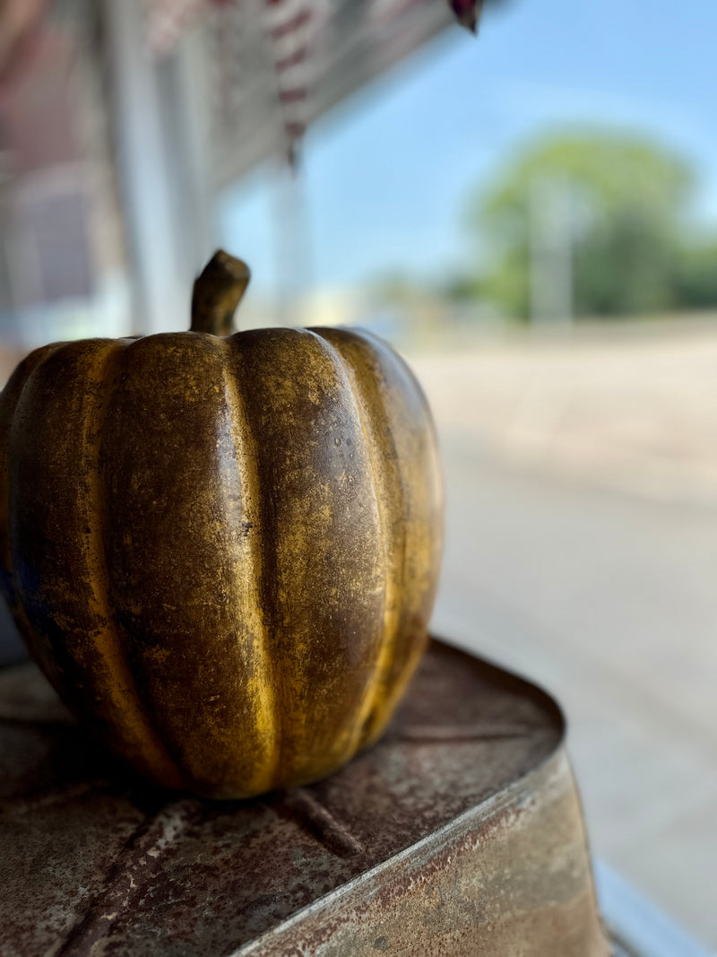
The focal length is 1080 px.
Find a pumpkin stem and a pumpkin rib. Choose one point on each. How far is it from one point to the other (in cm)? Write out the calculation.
Pumpkin stem: pixel (218, 294), depth: about 49.7 cm
Pumpkin rib: pixel (314, 543), depth: about 44.1 cm
Difference across the image: about 12.0 cm
Depth difference = 49.7 - 44.1 = 5.6 cm
Straight-line distance = sqrt(difference across the image^2 + depth difference^2) = sqrt(12.0^2 + 5.6^2) = 13.2 cm
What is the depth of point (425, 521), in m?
0.488
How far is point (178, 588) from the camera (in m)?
0.431
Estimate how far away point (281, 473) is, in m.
0.437
